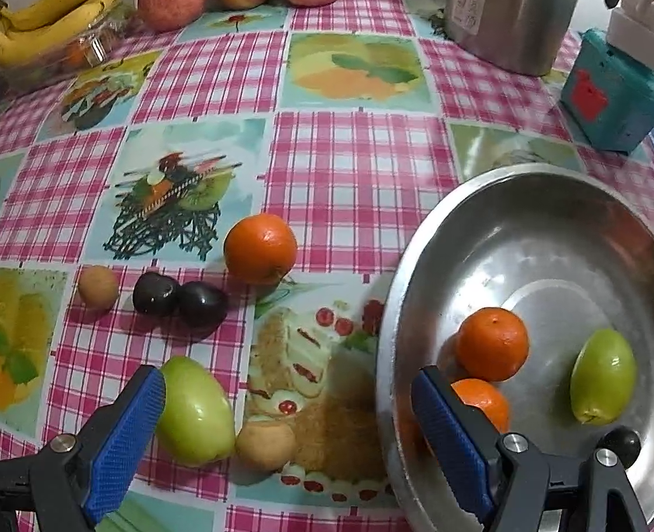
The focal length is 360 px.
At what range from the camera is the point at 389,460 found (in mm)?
126

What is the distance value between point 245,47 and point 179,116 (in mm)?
101

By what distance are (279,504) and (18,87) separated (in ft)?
1.73

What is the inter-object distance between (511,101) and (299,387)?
27.7 cm

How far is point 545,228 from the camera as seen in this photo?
0.20 m

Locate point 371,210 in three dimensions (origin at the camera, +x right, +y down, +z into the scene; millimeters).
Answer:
(27, -33, 209)

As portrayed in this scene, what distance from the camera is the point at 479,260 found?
192 mm

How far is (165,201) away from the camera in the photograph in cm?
21.4

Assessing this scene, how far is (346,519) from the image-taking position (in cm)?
14.1

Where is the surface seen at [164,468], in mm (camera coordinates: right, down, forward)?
(-81, 105, 149)

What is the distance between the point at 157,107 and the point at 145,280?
0.552 ft

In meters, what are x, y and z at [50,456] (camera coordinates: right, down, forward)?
(-0.061, 0.044, 0.054)

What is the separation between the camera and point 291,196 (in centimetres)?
21.3

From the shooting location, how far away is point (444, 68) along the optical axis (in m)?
0.27

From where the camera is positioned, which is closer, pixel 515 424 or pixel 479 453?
pixel 479 453

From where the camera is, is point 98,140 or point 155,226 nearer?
point 155,226

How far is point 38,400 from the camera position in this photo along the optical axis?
15.8 centimetres

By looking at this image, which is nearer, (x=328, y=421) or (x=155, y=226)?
(x=328, y=421)

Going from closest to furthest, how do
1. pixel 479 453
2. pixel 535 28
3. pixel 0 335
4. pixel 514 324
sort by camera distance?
1. pixel 479 453
2. pixel 514 324
3. pixel 0 335
4. pixel 535 28

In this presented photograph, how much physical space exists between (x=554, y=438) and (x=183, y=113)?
13.23 inches

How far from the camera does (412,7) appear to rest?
32.4 centimetres

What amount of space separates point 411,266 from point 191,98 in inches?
8.75

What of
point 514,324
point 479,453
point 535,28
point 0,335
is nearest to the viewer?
point 479,453
